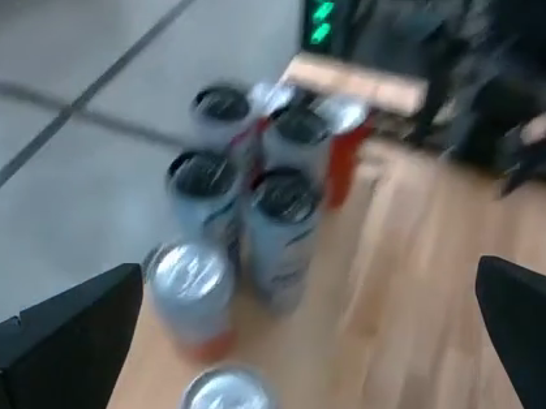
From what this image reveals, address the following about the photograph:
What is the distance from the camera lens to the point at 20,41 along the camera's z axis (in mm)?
2438

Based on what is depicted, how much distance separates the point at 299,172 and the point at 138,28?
2576mm

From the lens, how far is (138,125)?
79.11 inches

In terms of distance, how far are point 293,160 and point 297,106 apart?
4.9 cm

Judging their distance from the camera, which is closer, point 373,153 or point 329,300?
point 329,300

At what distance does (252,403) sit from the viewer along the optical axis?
26.1 cm

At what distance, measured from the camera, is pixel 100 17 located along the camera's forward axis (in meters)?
2.597

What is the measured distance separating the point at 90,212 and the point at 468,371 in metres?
1.536

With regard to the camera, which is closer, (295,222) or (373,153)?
(295,222)

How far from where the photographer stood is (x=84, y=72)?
2.259 m

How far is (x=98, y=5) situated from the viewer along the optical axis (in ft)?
8.798

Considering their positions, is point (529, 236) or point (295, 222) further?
point (529, 236)

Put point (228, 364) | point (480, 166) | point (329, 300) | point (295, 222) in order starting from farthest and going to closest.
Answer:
point (480, 166) > point (329, 300) > point (228, 364) > point (295, 222)

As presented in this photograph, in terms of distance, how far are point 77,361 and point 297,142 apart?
0.290 meters

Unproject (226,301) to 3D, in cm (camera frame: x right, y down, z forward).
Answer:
(-3.5, 7.3, 31.4)

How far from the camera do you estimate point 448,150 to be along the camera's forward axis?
75.6cm

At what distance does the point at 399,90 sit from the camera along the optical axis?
0.845 metres

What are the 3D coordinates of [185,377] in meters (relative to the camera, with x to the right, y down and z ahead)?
(-0.079, 0.156, 0.377)

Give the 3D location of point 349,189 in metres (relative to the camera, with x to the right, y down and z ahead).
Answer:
(0.086, -0.017, 0.478)

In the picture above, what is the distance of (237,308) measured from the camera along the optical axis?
0.418 meters

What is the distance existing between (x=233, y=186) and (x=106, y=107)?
2.005 meters

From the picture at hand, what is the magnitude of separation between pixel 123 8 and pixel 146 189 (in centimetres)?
154.2

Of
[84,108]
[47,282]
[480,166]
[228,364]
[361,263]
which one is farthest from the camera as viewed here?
[84,108]
